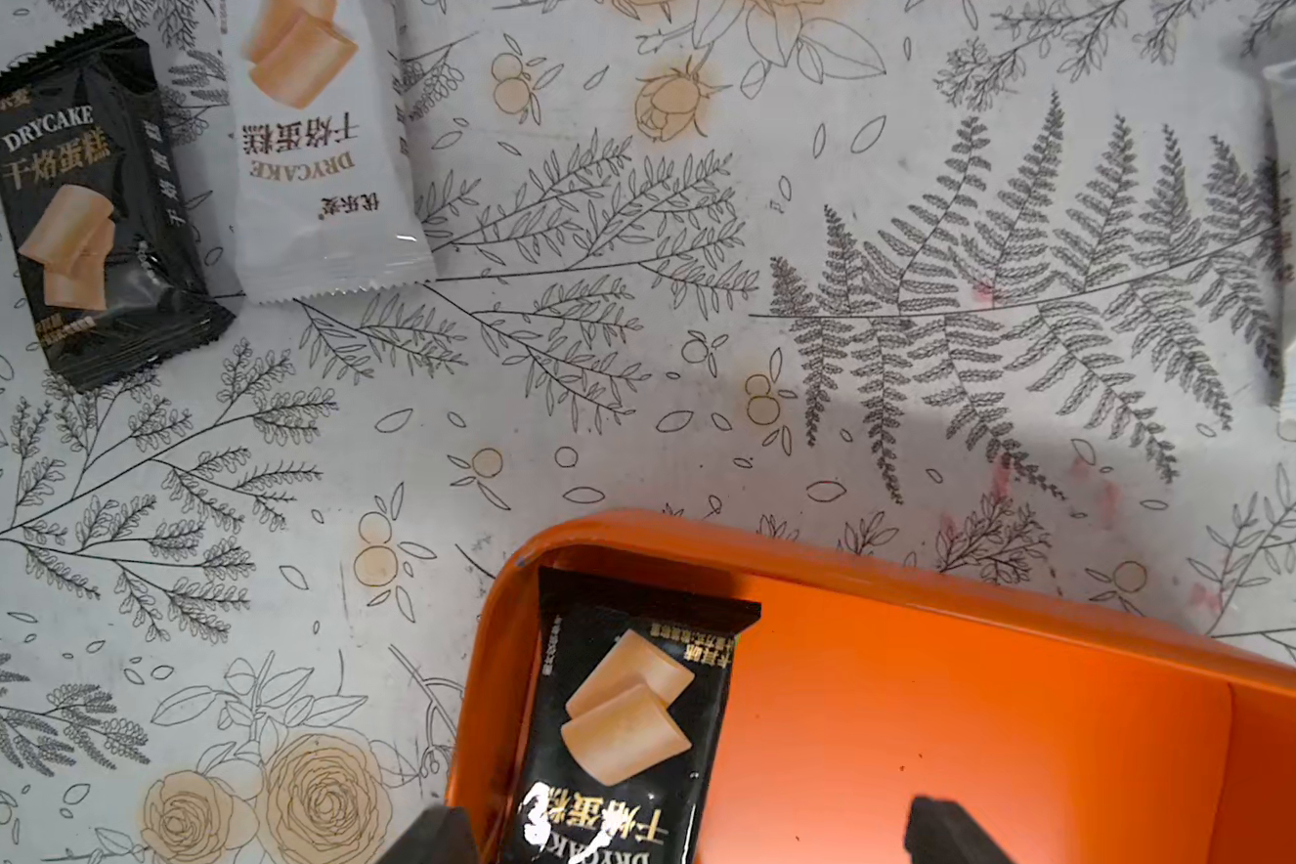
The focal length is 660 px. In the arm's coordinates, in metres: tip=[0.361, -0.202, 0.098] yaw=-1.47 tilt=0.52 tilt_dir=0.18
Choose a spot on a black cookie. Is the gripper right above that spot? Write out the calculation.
Black cookie: at (623, 743)
Going straight down, the gripper lands at: (691, 706)
Offset right in the picture ≈ -0.016 m
Offset up in the picture ≈ -0.008 m
Picture right, in the arm's axes = (cos(yaw), sin(yaw)) = (cos(-1.47), sin(-1.47)) = (0.101, -0.995)
Picture up, in the arm's axes = (-sin(yaw), cos(yaw)) = (0.995, 0.101)
Move = offset right × picture right + offset up × picture up = -0.016 × (0.101, -0.995) + (-0.008) × (0.995, 0.101) = (-0.010, 0.015) m
Goal = tip + move = (0.361, -0.202) + (-0.010, 0.015) = (0.351, -0.187) m
Length of the move = √((-0.010)² + 0.015²) = 0.018 m
Lined up (within 0.02 m)? 0.018 < 0.02, so yes
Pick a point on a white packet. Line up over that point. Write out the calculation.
White packet: at (318, 123)
Going straight down, the gripper lands at: (691, 706)
Offset right in the picture ≈ -0.099 m
Offset up in the picture ≈ 0.137 m
Picture right, in the arm's axes = (cos(yaw), sin(yaw)) = (cos(-1.47), sin(-1.47)) = (0.101, -0.995)
Picture up, in the arm's axes = (-sin(yaw), cos(yaw)) = (0.995, 0.101)
Move = offset right × picture right + offset up × picture up = -0.099 × (0.101, -0.995) + 0.137 × (0.995, 0.101) = (0.126, 0.112) m
Goal = tip + move = (0.361, -0.202) + (0.126, 0.112) = (0.487, -0.090) m
Length of the move = √(0.126² + 0.112²) = 0.169 m
Lined up before moving (within 0.02 m)? 0.169 ≥ 0.02, so no
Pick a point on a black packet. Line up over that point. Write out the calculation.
Black packet: at (97, 203)
Going straight down, the gripper lands at: (691, 706)
Offset right in the picture ≈ -0.159 m
Offset up in the picture ≈ 0.118 m
Picture right, in the arm's axes = (cos(yaw), sin(yaw)) = (cos(-1.47), sin(-1.47)) = (0.101, -0.995)
Picture up, in the arm's axes = (-sin(yaw), cos(yaw)) = (0.995, 0.101)
Move = offset right × picture right + offset up × picture up = -0.159 × (0.101, -0.995) + 0.118 × (0.995, 0.101) = (0.101, 0.170) m
Goal = tip + move = (0.361, -0.202) + (0.101, 0.170) = (0.462, -0.032) m
Length of the move = √(0.101² + 0.170²) = 0.198 m
Lined up before moving (within 0.02 m)? 0.198 ≥ 0.02, so no
